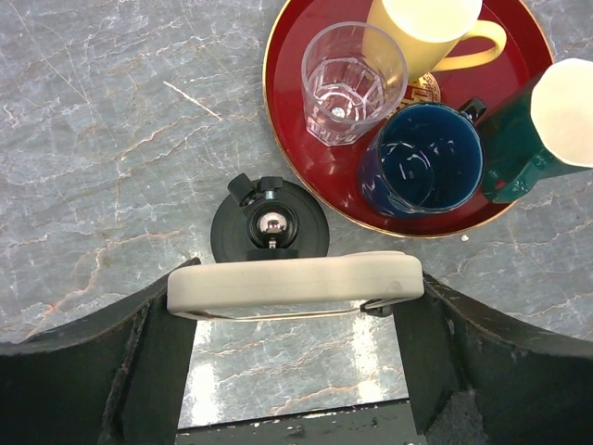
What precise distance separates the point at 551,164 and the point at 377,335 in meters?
0.21

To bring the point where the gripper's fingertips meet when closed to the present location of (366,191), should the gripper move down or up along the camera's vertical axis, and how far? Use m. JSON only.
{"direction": "up", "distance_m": 0.049}

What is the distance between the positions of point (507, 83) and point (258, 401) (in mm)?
418

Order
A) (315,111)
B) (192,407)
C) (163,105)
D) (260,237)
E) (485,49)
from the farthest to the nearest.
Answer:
(485,49) > (163,105) > (192,407) > (315,111) > (260,237)

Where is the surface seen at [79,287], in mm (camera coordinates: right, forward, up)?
(-207, 335, -59)

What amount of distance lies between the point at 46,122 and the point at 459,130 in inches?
14.93

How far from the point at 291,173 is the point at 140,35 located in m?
0.21

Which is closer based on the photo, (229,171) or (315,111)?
(315,111)

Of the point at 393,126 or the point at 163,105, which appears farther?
the point at 163,105

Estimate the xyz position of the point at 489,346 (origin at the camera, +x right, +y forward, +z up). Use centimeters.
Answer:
(3.8, 7.3, -2.5)

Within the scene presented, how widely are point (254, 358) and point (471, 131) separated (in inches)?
10.87

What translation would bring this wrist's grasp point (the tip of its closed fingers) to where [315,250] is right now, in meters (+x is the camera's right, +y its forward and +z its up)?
(0.015, 0.196, -0.007)

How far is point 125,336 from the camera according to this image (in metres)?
0.08

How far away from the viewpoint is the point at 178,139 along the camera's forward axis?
0.36 meters

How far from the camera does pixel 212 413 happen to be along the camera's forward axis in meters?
0.34

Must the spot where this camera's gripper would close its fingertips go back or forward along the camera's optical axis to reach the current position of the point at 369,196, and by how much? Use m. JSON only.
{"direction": "forward", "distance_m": 0.187}

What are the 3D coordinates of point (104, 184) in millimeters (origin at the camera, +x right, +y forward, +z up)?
(-189, 345, 37)

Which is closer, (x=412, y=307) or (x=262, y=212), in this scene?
(x=412, y=307)

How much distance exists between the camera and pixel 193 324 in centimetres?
13.7

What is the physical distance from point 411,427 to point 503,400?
0.33m

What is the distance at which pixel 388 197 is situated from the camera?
0.966 ft

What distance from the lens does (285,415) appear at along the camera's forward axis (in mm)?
342

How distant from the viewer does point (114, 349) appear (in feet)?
0.26

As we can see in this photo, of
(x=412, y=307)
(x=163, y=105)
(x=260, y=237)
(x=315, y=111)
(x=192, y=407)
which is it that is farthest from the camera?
(x=163, y=105)

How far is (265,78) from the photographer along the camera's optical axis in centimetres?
34.1

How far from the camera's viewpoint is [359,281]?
0.339ft

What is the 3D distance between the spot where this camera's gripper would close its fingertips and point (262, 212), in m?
0.04
